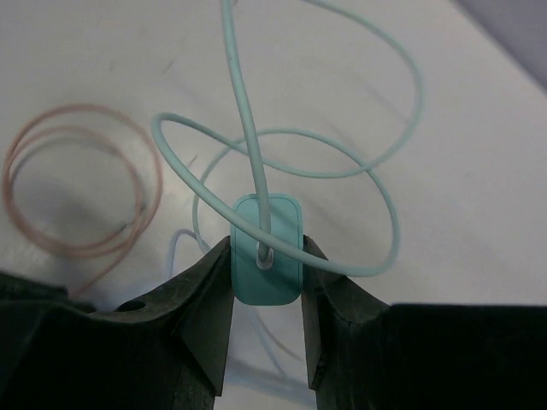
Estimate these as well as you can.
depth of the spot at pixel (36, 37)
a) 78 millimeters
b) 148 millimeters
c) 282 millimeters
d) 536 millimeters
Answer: c)
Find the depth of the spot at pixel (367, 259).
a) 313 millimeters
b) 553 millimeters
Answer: a)
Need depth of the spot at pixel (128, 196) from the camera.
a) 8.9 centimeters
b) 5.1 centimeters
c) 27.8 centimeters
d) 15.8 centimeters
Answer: c)
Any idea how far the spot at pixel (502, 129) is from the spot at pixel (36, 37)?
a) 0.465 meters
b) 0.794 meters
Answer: a)
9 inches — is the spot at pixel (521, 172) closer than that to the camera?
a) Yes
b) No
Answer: b)
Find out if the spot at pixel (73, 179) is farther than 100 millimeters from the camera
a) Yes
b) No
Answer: a)
